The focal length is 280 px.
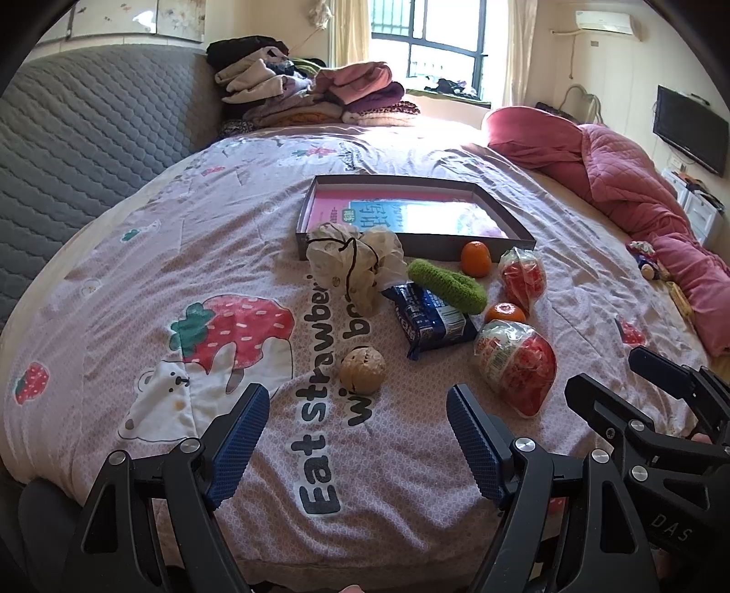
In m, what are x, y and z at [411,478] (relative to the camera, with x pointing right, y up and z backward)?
(0.031, -0.100, -0.147)

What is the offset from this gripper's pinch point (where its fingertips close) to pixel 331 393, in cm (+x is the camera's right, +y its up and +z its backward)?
(-2.0, -2.2, -6.0)

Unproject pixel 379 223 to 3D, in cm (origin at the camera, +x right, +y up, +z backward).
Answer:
(2.6, 12.2, -37.1)

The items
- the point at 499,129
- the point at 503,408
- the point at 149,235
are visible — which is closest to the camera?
the point at 503,408

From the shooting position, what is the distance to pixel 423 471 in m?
0.15

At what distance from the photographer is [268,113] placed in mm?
1050

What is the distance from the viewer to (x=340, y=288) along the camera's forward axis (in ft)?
0.74

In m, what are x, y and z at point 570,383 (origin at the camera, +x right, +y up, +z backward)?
(0.102, -0.035, -0.106)

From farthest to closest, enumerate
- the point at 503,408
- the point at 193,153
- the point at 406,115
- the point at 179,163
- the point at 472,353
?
the point at 406,115 > the point at 193,153 > the point at 179,163 > the point at 472,353 > the point at 503,408

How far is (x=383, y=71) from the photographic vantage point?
932 millimetres

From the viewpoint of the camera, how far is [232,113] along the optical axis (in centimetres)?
103.3

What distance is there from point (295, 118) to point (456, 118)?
2.14 meters

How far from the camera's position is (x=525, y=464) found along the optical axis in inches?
2.45

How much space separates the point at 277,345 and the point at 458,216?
0.34 meters

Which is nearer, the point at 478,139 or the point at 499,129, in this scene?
the point at 499,129

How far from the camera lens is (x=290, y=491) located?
0.14m

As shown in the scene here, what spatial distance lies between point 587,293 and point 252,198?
1.745 feet

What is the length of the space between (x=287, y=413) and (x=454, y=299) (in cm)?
14.3

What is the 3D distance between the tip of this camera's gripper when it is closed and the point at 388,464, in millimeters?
65

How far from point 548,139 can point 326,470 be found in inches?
42.49

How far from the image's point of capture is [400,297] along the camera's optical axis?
22.4 cm

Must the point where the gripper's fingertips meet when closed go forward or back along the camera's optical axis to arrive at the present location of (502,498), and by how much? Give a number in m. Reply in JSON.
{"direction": "back", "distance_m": 0.073}

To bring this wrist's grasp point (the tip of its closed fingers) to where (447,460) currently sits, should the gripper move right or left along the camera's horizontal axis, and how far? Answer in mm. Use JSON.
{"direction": "right", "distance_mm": 55}

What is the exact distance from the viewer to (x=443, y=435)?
164mm

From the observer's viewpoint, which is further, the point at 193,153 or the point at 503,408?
the point at 193,153

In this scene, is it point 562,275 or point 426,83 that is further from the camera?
point 426,83

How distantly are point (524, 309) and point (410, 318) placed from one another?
0.12 meters
